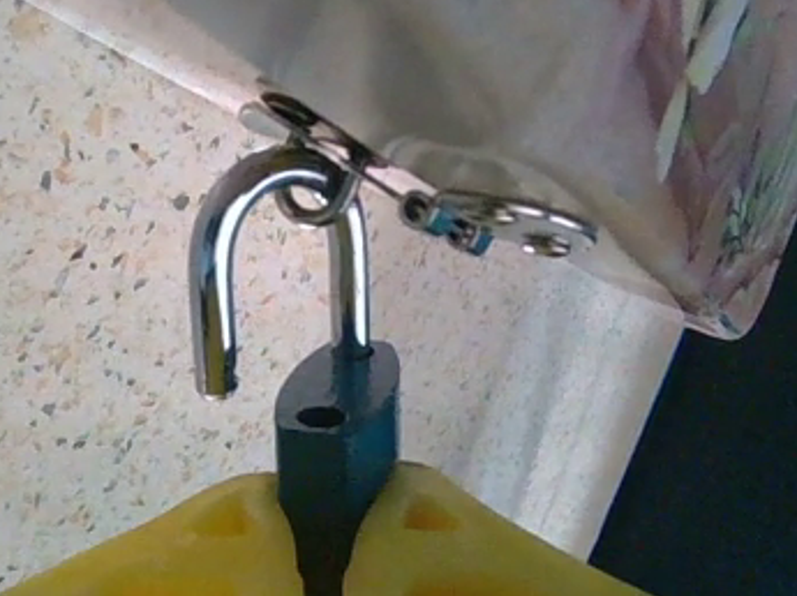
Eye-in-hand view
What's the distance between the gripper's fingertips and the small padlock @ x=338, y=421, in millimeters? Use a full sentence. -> Measured at the fingertips, my distance to the small padlock @ x=338, y=421 is 16 millimeters.
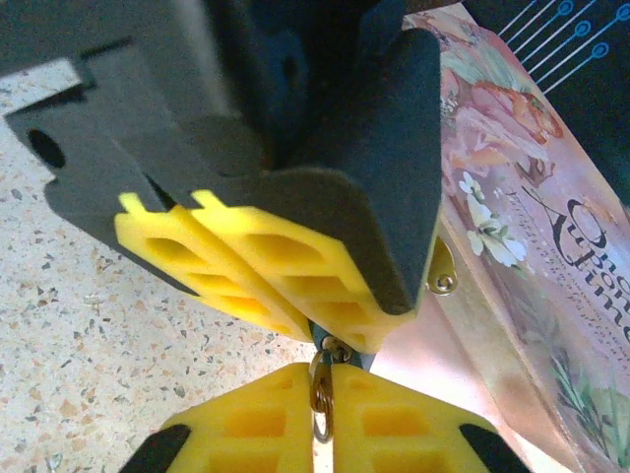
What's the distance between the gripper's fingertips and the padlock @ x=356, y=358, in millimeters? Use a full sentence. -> Measured at the fingertips, my distance to the padlock @ x=356, y=358 is 10 millimeters.
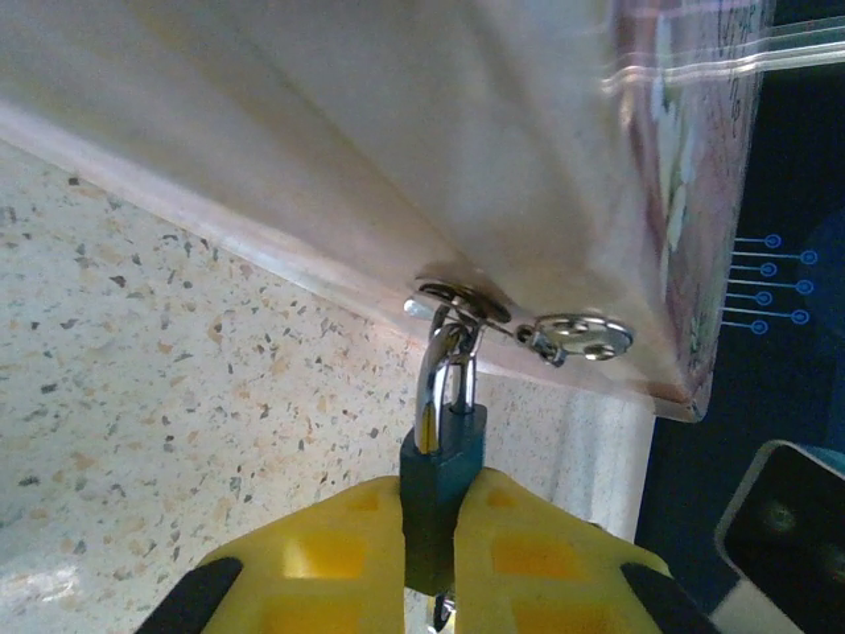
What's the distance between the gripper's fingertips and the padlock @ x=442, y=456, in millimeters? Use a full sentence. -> Measured at the fingertips, my distance to the padlock @ x=442, y=456 is 17 millimeters.
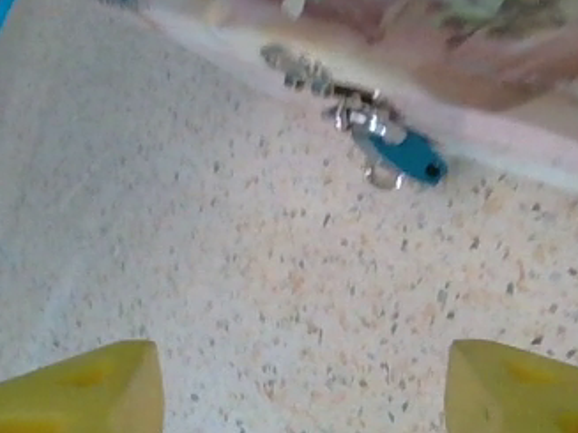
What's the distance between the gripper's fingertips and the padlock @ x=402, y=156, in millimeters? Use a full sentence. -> Measured at the fingertips, my distance to the padlock @ x=402, y=156 is 108 millimeters.
